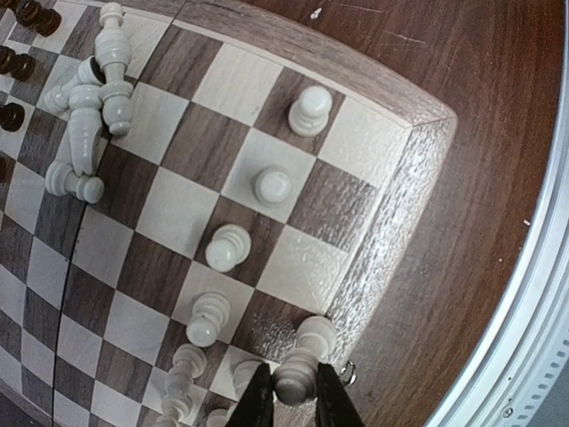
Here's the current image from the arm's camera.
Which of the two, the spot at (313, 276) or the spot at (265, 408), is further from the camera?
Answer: the spot at (313, 276)
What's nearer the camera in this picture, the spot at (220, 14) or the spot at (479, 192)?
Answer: the spot at (220, 14)
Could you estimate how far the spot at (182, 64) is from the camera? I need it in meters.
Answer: 0.113 metres
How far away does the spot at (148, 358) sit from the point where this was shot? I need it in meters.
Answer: 0.125 metres
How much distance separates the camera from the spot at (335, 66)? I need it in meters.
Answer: 0.118 metres
